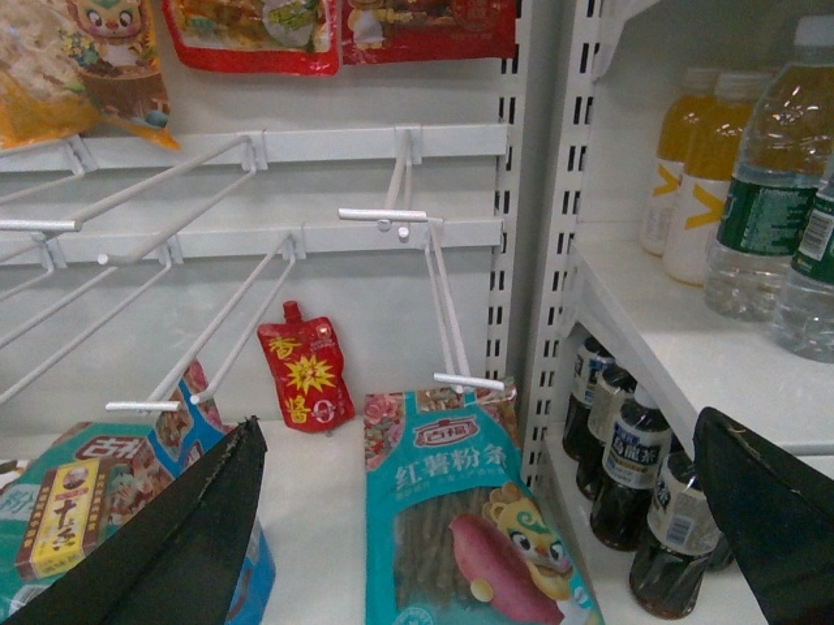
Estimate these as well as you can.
Which way, up or down in its own camera frame, should the end effector shift to point directly at the teal noodle packet located at (464, 552)? -> down
How far ahead of the fingertips is the teal noodle packet located at (464, 552), measured along the gripper's pointing direction in inches? -> 8.8in
